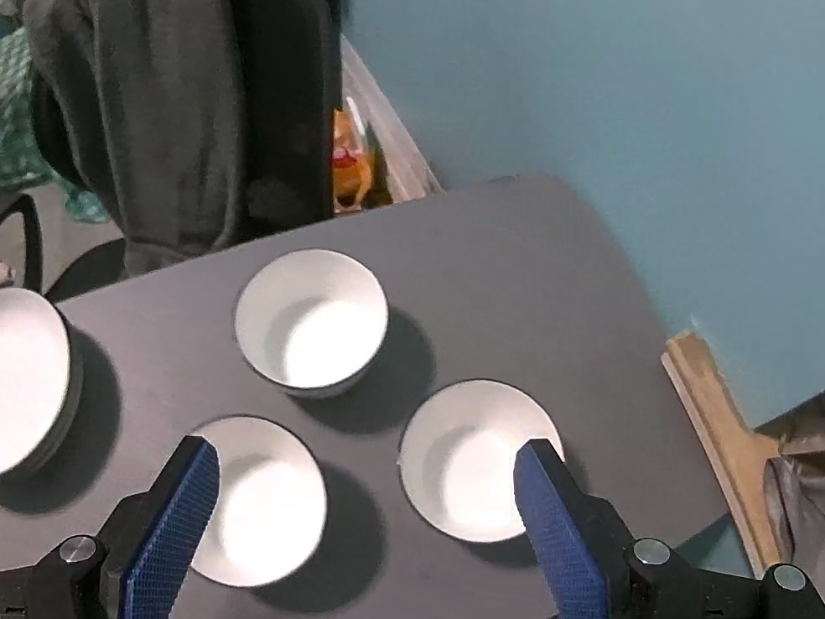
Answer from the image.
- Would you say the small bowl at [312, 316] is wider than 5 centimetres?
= yes
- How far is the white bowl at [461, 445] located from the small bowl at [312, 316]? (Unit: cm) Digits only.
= 15.1
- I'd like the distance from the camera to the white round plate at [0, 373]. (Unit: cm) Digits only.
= 36.5
